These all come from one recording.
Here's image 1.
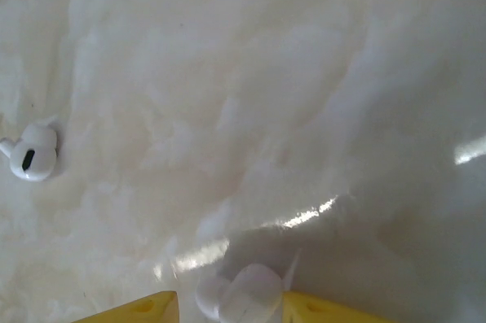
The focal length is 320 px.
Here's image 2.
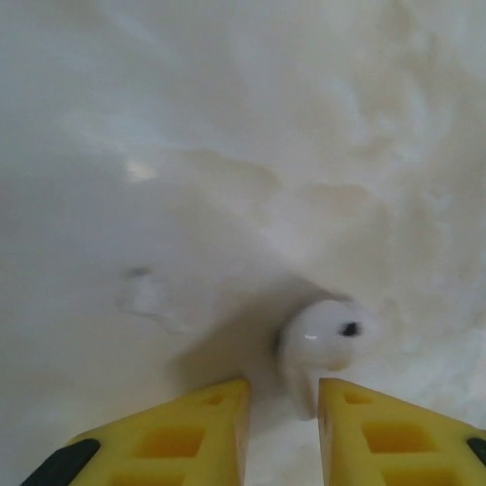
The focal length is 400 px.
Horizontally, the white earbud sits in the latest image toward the right.
